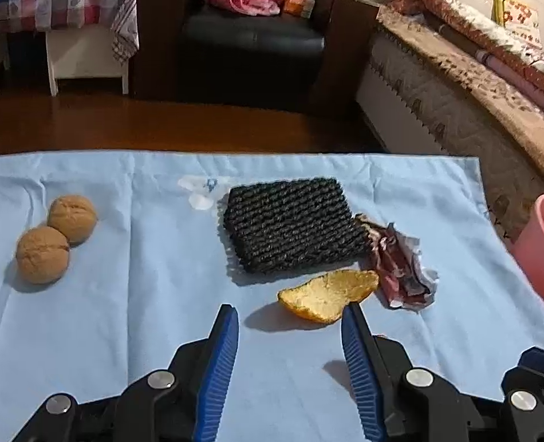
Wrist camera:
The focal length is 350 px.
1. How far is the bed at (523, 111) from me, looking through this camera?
67.2cm
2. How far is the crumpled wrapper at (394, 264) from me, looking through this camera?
24.6cm
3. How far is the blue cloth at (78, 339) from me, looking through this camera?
17.5cm
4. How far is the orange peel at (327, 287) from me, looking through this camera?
22.6cm
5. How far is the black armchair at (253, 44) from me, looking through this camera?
119.6cm
